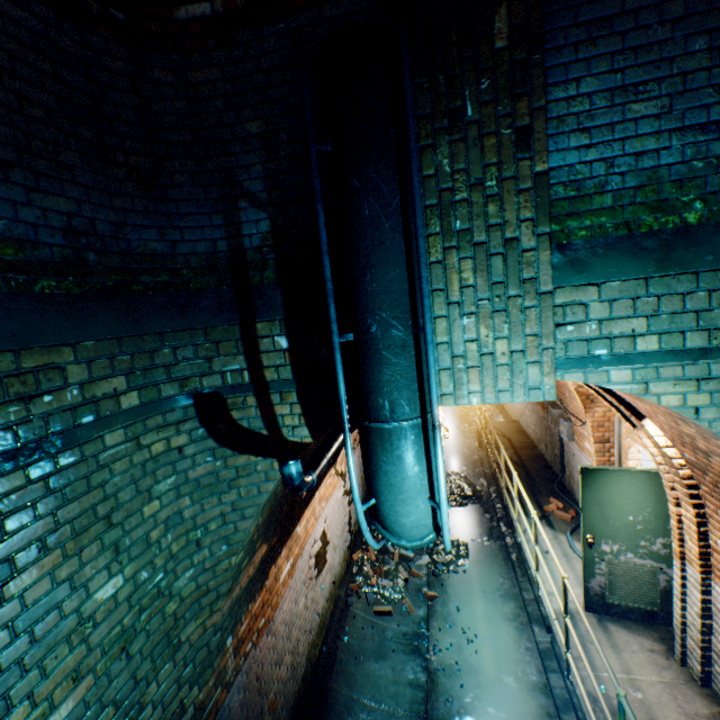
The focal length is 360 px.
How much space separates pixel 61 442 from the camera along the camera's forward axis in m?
1.89

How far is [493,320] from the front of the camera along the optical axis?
229cm

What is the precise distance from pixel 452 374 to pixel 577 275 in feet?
3.22

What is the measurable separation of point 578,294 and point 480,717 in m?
5.67

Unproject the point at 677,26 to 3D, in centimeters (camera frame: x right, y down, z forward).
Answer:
(174, -183, 197)

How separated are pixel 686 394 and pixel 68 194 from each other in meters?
3.89

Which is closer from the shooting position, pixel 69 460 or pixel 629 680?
pixel 69 460

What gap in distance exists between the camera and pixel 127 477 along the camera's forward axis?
7.47ft

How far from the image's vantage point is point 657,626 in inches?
183

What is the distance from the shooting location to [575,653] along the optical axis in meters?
4.43

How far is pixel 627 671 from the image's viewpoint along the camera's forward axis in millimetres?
4160

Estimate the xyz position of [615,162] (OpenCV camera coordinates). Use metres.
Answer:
(1.51, -1.17, 2.13)

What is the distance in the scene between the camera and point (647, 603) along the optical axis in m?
4.65

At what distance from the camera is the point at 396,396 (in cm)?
197

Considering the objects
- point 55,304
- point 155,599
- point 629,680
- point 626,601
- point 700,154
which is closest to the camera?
point 55,304

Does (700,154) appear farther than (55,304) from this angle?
Yes

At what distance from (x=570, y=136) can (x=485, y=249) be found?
2.66ft

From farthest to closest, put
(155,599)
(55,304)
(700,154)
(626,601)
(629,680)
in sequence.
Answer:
(626,601) → (629,680) → (155,599) → (700,154) → (55,304)

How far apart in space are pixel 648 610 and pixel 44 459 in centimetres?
664

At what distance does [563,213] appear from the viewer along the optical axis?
2.23m

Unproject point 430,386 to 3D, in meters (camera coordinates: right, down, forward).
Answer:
(0.37, 0.14, 1.89)

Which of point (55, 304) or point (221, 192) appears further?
point (221, 192)

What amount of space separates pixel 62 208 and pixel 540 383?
118 inches
